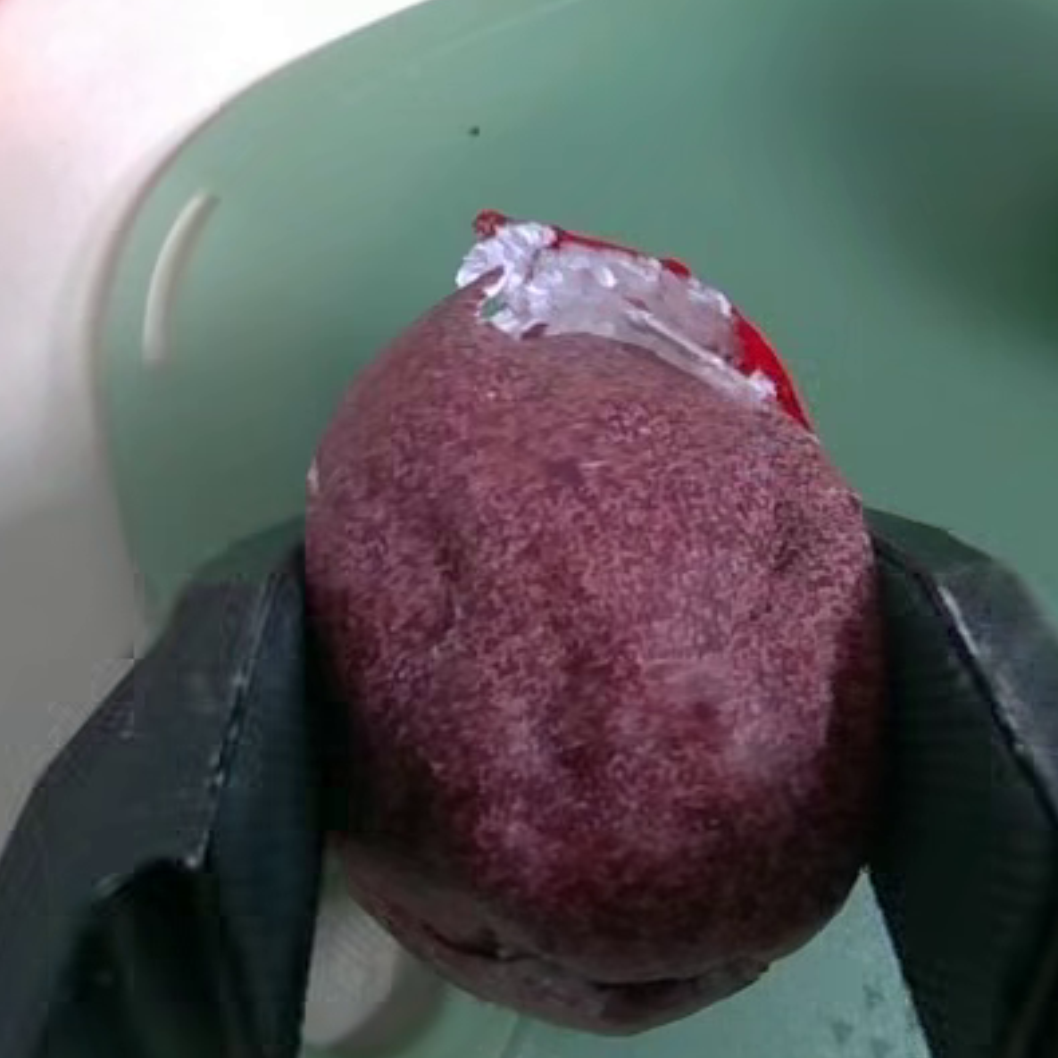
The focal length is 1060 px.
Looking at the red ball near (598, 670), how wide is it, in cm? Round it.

4 centimetres

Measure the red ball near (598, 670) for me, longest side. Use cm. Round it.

7 centimetres

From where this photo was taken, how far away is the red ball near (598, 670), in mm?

69 millimetres

